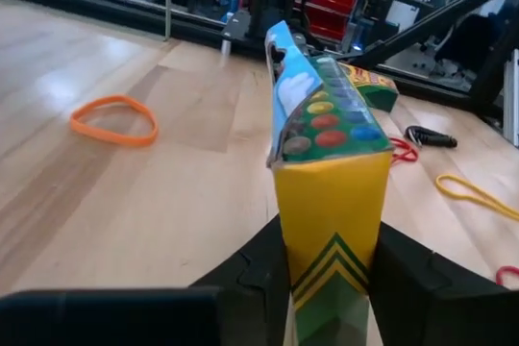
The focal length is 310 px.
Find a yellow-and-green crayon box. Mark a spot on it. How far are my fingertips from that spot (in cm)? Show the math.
Where the fingertips would meet: at (327, 230), depth ≈ 11.0 cm
Yellow-and-green crayon box: at (331, 152), depth ≈ 6.5 cm
Ahead = object depth − fingertip depth = 6.5 − 11.0 = -4.5 cm
Right of the fingertips ≈ -0.3 cm
Down from the fingertips ≈ -2.4 cm
Total distance = √(ahead² + right² + down²) = √((-4.5)² + (-0.3)² + (-2.4)²) = 5.1 cm
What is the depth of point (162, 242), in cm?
15.1
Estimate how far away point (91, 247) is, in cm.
13.9
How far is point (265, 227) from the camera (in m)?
0.093
